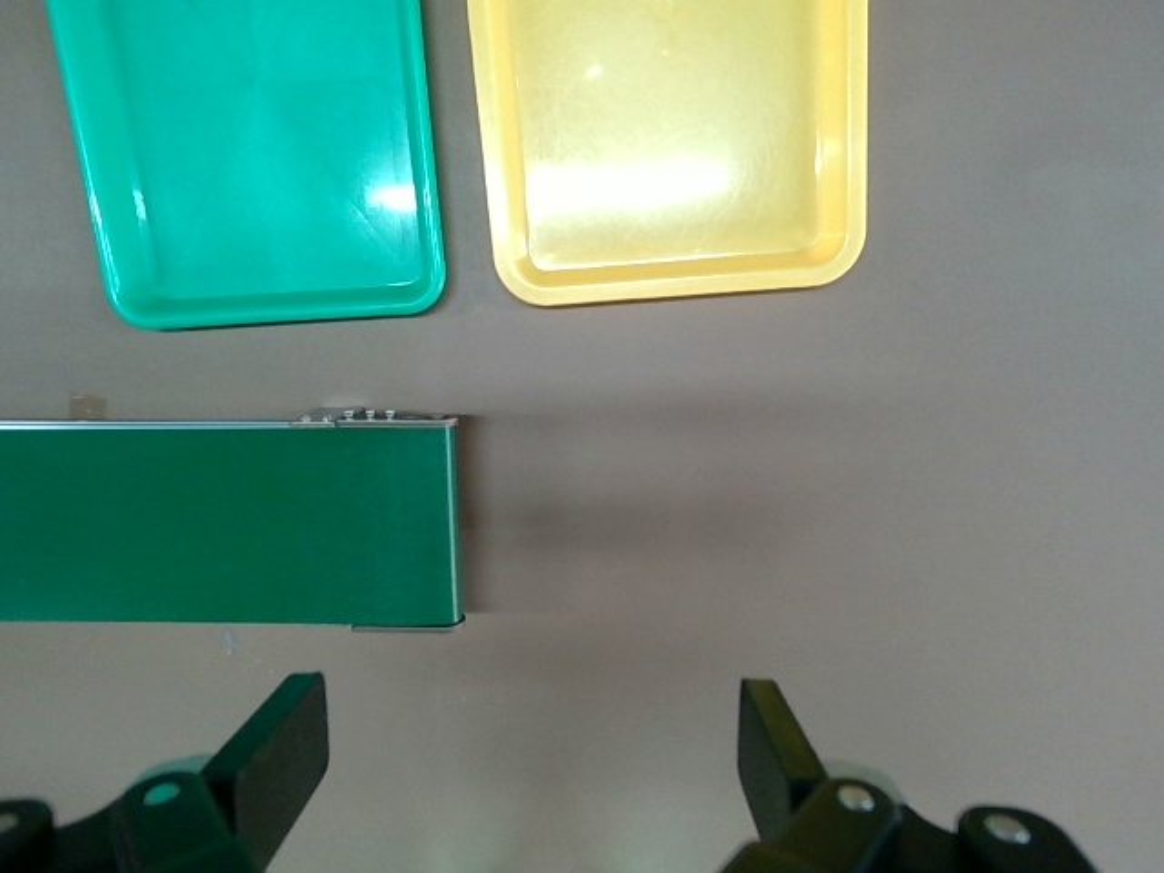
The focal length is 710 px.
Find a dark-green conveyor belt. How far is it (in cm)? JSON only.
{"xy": [219, 519], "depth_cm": 50.2}
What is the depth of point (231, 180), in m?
0.519
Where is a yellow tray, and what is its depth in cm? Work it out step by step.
Location: (673, 282)
Endpoints: (482, 153), (866, 153)
Apparent size = 866 - 482 = 384 px
Actual size ~ 27.0 cm
Distance = focal length * actual size / apparent size = 710 * 27.0 / 384 = 49.9 cm
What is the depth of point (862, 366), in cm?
54.0
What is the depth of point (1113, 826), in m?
0.625
